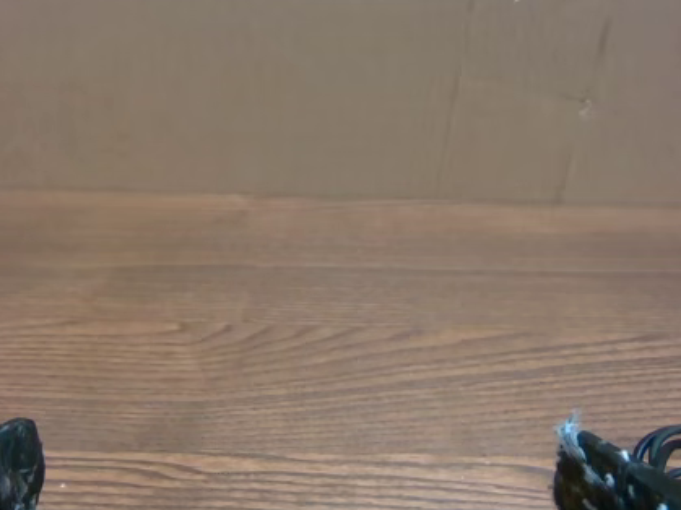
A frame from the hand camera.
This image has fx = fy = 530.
How far is the brown cardboard wall at (273, 78) from the point at (399, 86) in cm?
Around 13.4 cm.

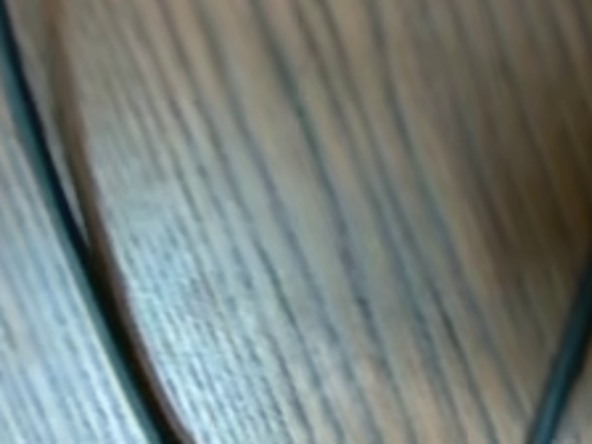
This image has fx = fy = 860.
How far is the point at (397, 22) from the point at (329, 376) in cm?
Around 6.1 cm.

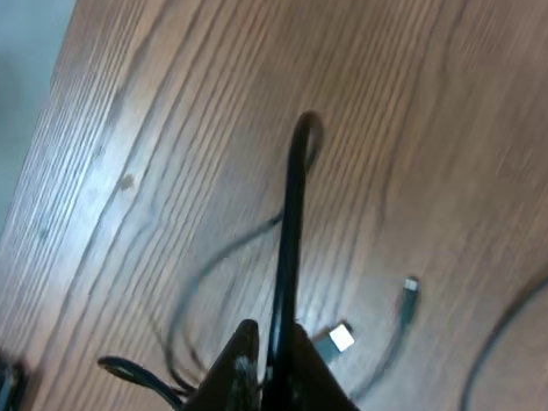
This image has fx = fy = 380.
How far is the silver plug at (341, 338) from the small plug at (410, 286) in cm?
Around 6.0 cm.

